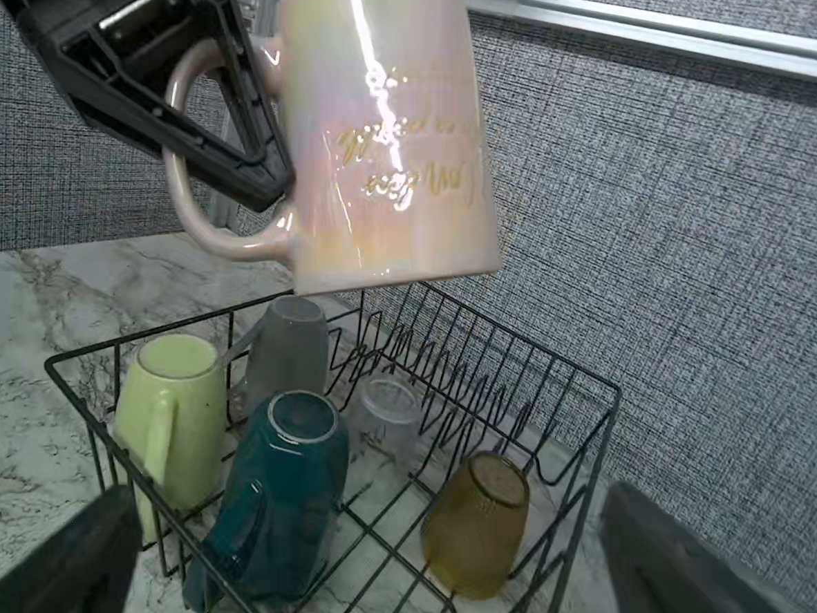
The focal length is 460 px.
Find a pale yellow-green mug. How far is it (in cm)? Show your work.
Location: (167, 430)
Endpoints: (117, 407), (224, 431)
Size in pixels = sqrt((224 - 117)^2 + (431 - 407)^2) = 110 px
Physical size ≈ 7.5 cm
Distance = focal length * physical size / size in pixels = 460 * 7.5 / 110 = 31.4 cm
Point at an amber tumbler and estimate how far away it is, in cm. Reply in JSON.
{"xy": [476, 519], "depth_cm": 34.4}
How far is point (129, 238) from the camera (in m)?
0.84
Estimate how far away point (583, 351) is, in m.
0.60
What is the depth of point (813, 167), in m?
0.45
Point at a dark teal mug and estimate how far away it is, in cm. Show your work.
Location: (269, 536)
Endpoints: (229, 476), (334, 514)
Size in pixels = sqrt((334 - 229)^2 + (514 - 476)^2) = 112 px
Physical size ≈ 7.3 cm
Distance = focal length * physical size / size in pixels = 460 * 7.3 / 112 = 30.0 cm
